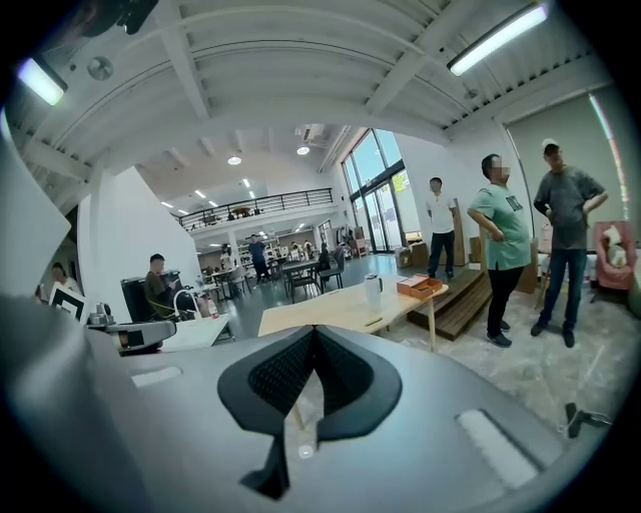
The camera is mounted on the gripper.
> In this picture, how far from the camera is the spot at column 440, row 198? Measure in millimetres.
approximately 1844 mm
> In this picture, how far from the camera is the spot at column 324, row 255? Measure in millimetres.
approximately 2978 mm
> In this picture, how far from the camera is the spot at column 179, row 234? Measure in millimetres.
approximately 3309 mm
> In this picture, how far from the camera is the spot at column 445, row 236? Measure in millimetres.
approximately 1916 mm
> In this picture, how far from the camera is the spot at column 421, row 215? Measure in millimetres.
approximately 3030 mm
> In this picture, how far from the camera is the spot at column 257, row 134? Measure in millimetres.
approximately 4718 mm
